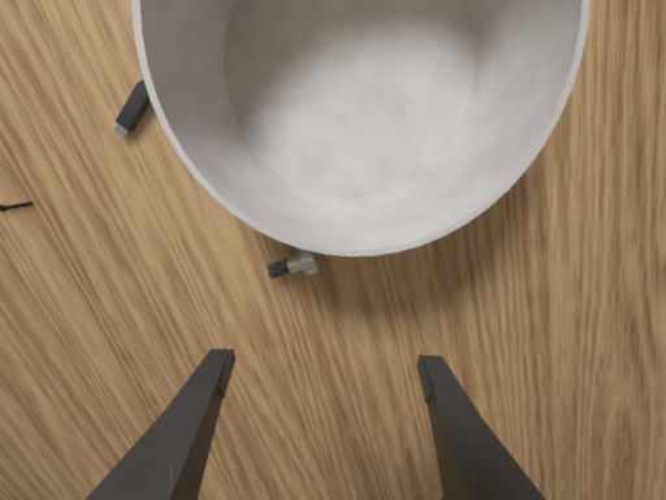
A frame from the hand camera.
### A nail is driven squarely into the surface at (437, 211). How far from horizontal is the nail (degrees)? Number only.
4

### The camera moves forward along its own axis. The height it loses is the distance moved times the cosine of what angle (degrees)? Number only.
20

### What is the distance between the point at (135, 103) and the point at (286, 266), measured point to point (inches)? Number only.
5.7

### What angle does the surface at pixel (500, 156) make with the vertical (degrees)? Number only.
4

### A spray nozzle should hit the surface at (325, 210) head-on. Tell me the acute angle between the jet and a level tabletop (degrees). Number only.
12

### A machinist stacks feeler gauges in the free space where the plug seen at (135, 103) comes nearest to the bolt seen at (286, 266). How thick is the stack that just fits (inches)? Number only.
5.0

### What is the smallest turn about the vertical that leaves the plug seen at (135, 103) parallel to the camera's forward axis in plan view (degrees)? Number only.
42

